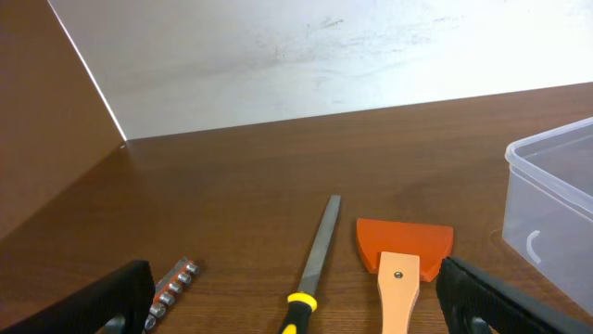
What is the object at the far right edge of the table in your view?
A pale grey plastic bin
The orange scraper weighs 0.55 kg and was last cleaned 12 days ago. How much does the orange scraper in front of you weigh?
The orange scraper weighs 0.55 kg.
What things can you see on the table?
File, orange scraper, narrow strip with round pieces, plastic bin
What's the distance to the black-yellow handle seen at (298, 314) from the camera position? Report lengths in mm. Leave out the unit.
247
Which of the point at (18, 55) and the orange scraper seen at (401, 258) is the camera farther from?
point at (18, 55)
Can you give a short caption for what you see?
A few hand tools and a plastic bin sit on a brown wooden table in front of a pale wall.
